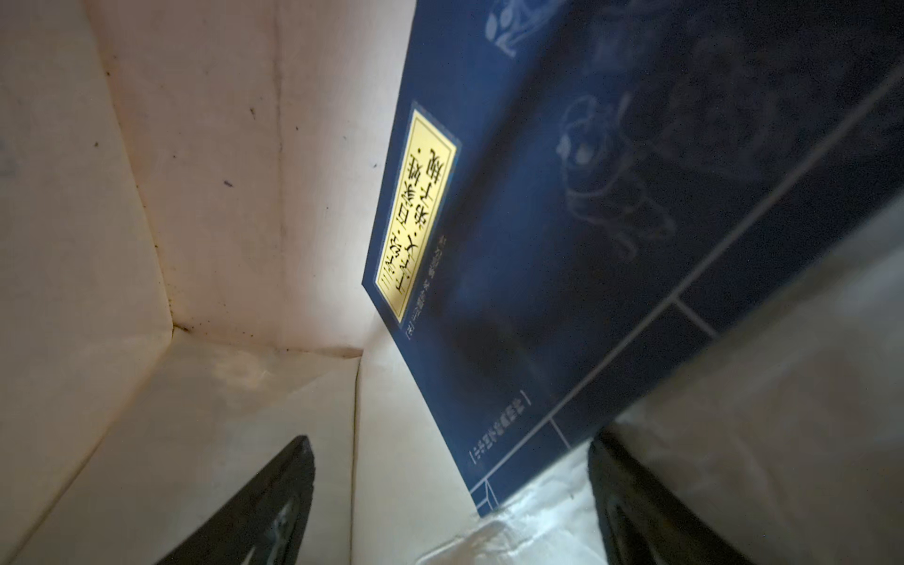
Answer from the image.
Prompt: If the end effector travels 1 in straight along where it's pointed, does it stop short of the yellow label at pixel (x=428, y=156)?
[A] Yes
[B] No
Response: [A] Yes

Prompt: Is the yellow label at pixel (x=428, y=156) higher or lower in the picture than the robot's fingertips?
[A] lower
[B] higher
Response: [B] higher

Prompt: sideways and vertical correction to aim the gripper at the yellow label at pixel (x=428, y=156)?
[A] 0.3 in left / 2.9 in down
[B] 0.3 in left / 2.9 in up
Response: [B] 0.3 in left / 2.9 in up

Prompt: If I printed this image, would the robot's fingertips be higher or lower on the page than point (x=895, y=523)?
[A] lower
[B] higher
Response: [B] higher

